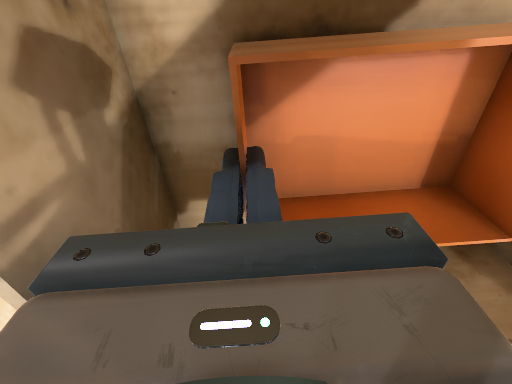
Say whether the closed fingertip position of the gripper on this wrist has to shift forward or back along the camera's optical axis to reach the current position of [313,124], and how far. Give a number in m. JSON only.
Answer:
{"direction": "forward", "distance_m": 0.028}

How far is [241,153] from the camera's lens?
0.128 meters

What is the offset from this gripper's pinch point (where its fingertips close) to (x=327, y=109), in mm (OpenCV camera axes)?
(61, -41, 22)

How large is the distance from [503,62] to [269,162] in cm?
17.7

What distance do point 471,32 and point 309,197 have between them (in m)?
0.148

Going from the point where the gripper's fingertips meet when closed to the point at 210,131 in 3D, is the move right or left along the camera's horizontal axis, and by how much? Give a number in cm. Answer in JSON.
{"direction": "left", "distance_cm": 3.0}

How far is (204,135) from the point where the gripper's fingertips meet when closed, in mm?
60

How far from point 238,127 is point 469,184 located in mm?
209

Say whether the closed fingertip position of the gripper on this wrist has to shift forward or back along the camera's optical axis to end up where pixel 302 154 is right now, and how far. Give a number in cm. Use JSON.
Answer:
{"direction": "forward", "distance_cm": 4.3}

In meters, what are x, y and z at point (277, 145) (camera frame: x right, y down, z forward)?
(0.017, -0.038, 0.199)

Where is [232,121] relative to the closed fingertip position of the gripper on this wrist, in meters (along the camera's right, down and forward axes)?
(-0.012, -0.036, 0.035)

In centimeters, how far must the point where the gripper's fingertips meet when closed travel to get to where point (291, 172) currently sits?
6.5

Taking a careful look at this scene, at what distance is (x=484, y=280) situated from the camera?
0.227 meters

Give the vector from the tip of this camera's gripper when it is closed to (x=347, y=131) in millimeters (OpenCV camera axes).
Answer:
(80, -27, 32)

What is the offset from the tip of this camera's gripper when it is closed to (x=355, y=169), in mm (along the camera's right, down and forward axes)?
(95, 1, 53)

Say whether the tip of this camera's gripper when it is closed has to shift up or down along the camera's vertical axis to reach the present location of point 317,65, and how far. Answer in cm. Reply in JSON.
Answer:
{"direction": "up", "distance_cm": 6.5}

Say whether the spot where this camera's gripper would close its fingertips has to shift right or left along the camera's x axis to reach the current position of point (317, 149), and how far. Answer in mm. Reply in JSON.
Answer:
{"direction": "right", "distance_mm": 58}

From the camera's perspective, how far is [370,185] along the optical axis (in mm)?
226

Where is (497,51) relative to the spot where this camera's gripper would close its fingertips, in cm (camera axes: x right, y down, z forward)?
(17.1, -7.4, 0.3)

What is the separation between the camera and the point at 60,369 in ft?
0.155
